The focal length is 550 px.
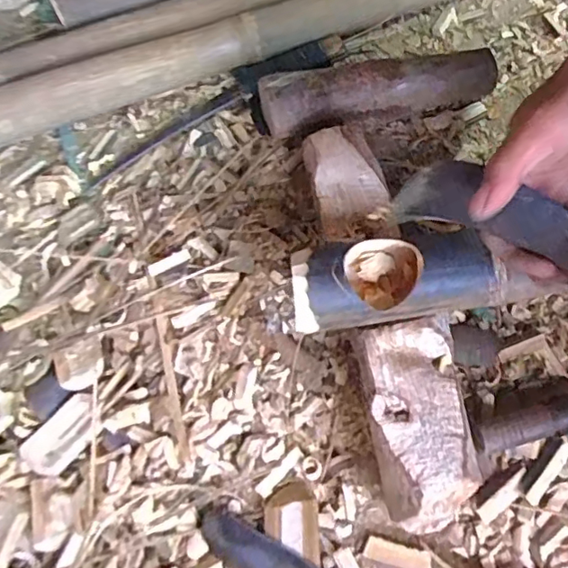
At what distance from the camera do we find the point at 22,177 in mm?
575

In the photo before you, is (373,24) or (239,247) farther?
(373,24)

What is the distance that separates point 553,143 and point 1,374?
458 mm

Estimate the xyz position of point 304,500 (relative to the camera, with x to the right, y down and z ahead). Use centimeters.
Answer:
(2.1, 15.8, 45.4)

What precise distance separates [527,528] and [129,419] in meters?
0.318

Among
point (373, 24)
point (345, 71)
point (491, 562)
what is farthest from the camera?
point (373, 24)

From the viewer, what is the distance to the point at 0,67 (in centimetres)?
57.3

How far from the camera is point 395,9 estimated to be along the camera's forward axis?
0.582 m

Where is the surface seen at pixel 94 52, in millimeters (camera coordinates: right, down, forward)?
(-189, -239, 570)

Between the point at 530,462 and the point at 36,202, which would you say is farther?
the point at 36,202

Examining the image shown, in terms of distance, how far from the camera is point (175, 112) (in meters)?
0.603

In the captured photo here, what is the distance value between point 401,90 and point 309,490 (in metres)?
0.372

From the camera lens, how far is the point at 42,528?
18.39 inches

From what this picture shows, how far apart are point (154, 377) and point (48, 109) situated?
0.276 m

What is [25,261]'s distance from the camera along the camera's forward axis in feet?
1.803

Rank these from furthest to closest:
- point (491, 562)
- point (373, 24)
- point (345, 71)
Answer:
point (373, 24)
point (345, 71)
point (491, 562)

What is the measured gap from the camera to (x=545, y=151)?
28.0cm

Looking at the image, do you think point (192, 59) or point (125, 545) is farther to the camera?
point (192, 59)

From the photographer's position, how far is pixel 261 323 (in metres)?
0.504

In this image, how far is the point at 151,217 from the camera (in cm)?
54.9

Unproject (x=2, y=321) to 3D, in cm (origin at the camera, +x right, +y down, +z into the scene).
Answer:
(-23.2, 2.4, 53.1)

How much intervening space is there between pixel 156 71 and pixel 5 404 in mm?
320

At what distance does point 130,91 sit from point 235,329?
0.267 metres
